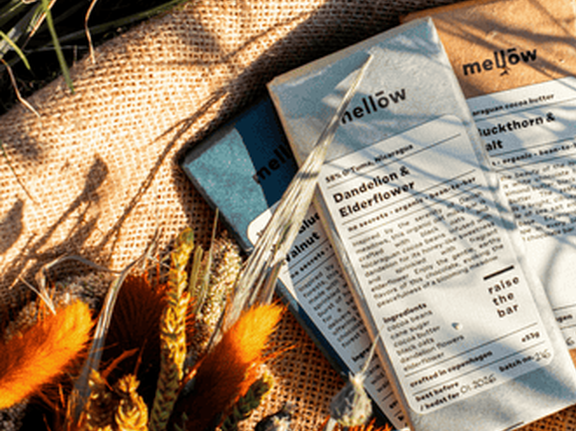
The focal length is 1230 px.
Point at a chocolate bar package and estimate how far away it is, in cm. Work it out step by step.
Position in the image: (430, 241)
Edge pixels: (349, 49), (507, 430)
Apparent span = √((507 - 349)² + (430 - 49)²) = 412 px
Actual span ≈ 16.2 cm
Depth = focal length · actual span / apparent span = 1230 · 16.2 / 412 = 48.4 cm
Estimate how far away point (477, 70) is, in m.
0.484
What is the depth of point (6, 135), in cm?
46.1
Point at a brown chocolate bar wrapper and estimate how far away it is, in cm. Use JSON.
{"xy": [555, 60], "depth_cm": 48.3}
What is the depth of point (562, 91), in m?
0.484
